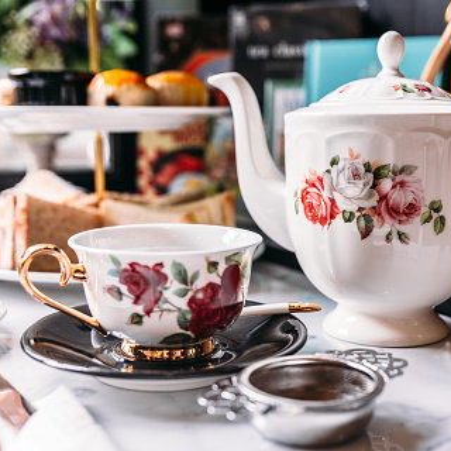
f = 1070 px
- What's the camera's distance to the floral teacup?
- 56.7 cm
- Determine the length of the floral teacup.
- 12.1 cm
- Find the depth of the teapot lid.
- 62.9 cm
